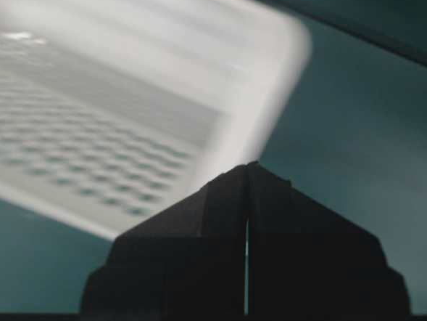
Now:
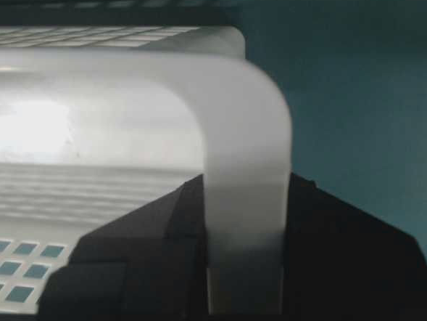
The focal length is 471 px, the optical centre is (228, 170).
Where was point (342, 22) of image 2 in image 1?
[321, 43]
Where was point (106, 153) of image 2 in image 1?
[146, 64]
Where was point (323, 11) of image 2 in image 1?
[314, 33]
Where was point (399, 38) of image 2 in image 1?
[348, 65]
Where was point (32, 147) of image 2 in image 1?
[98, 40]
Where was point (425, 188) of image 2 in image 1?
[330, 161]
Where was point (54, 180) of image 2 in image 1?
[102, 68]
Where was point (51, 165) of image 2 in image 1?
[104, 57]
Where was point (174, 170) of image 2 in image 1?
[185, 92]
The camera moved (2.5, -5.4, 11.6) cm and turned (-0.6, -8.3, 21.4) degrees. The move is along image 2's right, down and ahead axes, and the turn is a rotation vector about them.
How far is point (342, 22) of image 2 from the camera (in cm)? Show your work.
In image 1: (321, 43)
Lens distortion: small
Corrected for the turn = (321, 43) rotated by (0.6, 8.3, -21.4) degrees = (337, -5)
Disparity in y = -5 - 22 = -27 px
Pixels from centre = -5 - 170 = -175 px
Depth = (focal length * move down - pixels from centre * move ahead) / disparity = (471 * (-5.4) - (-175) * 11.6) / (-27) = (-2543.4 - (-2030)) / (-27) = -513.4 / (-27) = 19.0 cm
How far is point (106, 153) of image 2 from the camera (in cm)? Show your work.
In image 1: (146, 64)
Lens distortion: small
Corrected for the turn = (146, 64) rotated by (0.6, 8.3, -21.4) degrees = (180, 85)
Disparity in x = 180 - 106 = 74 px
Pixels from centre = 180 - 228 = -48 px
Depth = (focal length * move right - pixels from centre * move ahead) / disparity = (471 * 2.5 - (-48) * 11.6) / 74 = (1177.5 - (-556.8)) / 74 = 1734.3 / 74 = 23.4 cm
